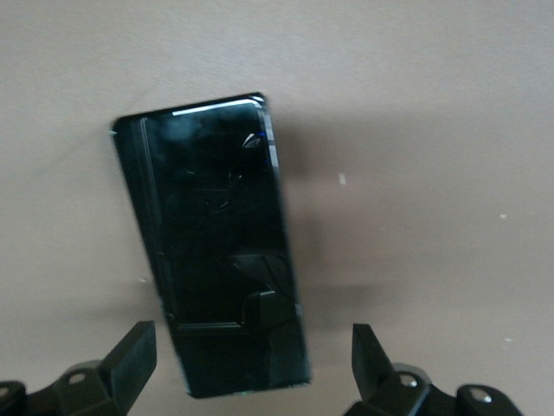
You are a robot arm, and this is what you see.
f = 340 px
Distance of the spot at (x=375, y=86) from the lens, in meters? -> 0.154 metres
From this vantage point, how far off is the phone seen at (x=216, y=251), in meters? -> 0.155 metres
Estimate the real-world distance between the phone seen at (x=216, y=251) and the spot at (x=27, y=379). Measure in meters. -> 0.148 metres
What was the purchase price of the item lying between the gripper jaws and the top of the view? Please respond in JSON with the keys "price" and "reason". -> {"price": null, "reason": "The purchase price cannot be determined from the photo."}
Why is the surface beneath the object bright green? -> It is not green; it is beige.
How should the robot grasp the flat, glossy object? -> It should grip the object gently by its long side edges, avoiding pressure on the glossy face.
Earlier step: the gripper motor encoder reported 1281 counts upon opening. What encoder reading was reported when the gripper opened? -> 1281 counts.
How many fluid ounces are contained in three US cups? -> Three US cups contain 24 US fluid ounces.
